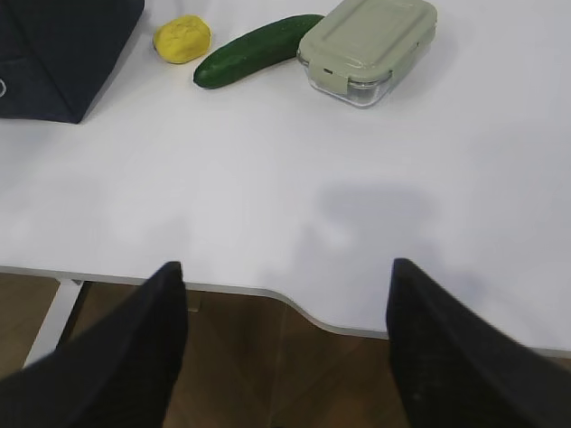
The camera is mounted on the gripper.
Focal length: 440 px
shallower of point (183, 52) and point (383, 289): Point (383, 289).
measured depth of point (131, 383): 83 mm.
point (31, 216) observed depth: 431 mm.
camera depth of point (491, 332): 84 mm.
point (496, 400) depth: 64 mm.
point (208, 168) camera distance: 442 mm.
